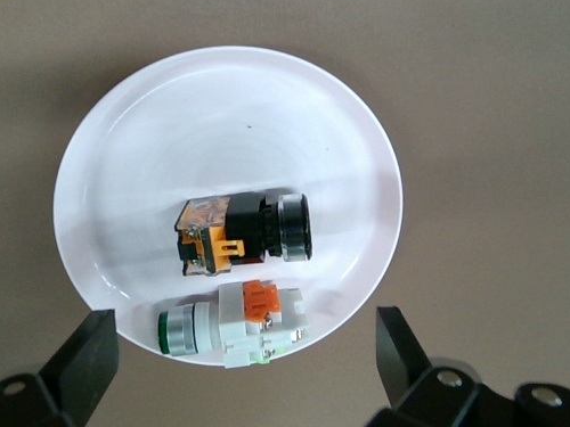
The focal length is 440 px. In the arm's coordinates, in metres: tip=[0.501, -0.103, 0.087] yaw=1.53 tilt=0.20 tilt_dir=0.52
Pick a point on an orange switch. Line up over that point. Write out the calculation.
Orange switch: at (241, 235)
Where the gripper would land: (239, 245)
Error right in the image ≈ 0.001 m
Error up in the image ≈ 0.005 m
Image right, in the arm's axes = (cos(yaw), sin(yaw)) = (cos(1.53), sin(1.53)) = (0.041, 0.999)
Image up, in the arm's axes = (-sin(yaw), cos(yaw)) = (-0.999, 0.041)
Move = error right · image right + error up · image up = 0.001 · (0.041, 0.999) + 0.005 · (-0.999, 0.041) = (-0.005, 0.001) m
Target = tip + move = (0.501, -0.103) + (-0.005, 0.001) = (0.496, -0.102) m
Length of the move = √((-0.005)² + 0.001²) = 0.005 m
Already lined up (within 0.02 m)? 0.005 < 0.02, so yes
